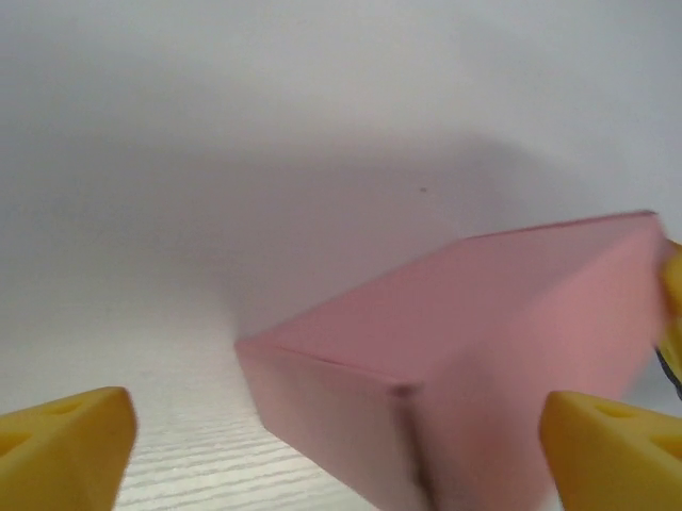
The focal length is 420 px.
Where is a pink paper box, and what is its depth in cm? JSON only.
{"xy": [410, 383], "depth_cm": 8.8}
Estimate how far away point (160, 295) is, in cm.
15.6
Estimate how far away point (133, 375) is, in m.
0.149
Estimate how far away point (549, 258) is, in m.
0.150
